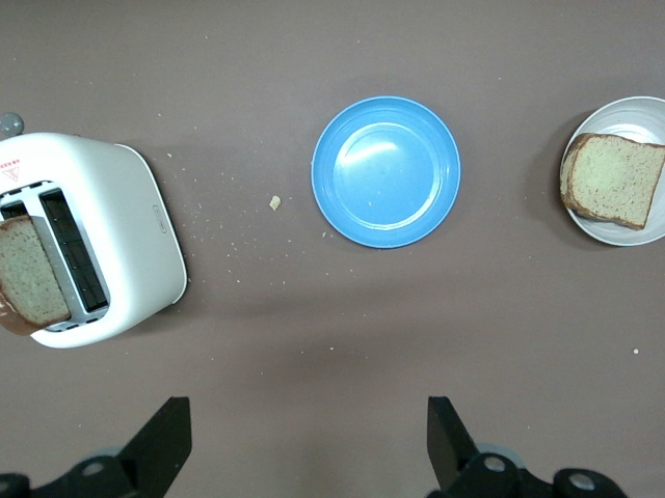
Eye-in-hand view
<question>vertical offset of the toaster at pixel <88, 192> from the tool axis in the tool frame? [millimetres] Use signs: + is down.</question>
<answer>-103</answer>
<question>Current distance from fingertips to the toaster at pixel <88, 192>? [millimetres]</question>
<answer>358</answer>
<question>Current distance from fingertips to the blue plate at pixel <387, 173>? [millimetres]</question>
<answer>425</answer>
